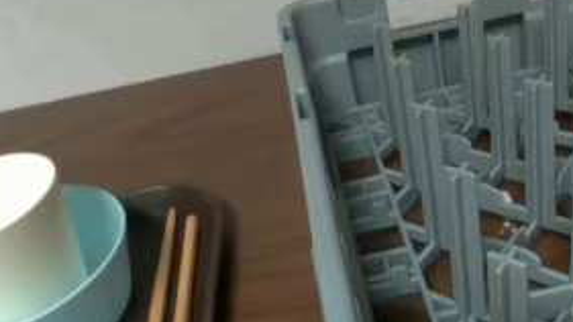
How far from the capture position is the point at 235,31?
61.1 centimetres

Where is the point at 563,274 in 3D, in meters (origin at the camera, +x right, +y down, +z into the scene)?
(0.133, 0.054, 0.315)

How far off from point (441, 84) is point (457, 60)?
0.020m

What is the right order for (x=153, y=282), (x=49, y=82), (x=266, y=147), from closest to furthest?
(x=153, y=282) → (x=266, y=147) → (x=49, y=82)

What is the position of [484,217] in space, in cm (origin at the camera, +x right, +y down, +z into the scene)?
(10.8, 3.0, 36.1)

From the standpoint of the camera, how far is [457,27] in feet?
1.472

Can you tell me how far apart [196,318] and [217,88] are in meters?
0.283

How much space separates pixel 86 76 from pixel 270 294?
1.197ft

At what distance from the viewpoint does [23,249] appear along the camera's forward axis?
30.4cm

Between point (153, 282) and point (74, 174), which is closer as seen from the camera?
point (153, 282)

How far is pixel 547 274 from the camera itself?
306 millimetres

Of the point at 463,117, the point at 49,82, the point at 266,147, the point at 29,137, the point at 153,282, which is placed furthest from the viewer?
the point at 49,82

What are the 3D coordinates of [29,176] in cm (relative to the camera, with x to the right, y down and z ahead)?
(-13.0, 0.7, 34.0)

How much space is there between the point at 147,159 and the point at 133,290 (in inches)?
5.88

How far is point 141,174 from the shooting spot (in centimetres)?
48.9

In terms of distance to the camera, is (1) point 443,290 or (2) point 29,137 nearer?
(1) point 443,290

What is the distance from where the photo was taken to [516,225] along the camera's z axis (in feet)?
1.144

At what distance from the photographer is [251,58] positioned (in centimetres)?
62.5

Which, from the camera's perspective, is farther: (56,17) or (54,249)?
(56,17)

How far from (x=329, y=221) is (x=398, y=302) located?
10.2 cm

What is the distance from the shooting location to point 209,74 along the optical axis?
0.617m

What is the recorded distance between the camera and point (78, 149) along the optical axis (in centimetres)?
54.3

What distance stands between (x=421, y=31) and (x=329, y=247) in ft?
0.881
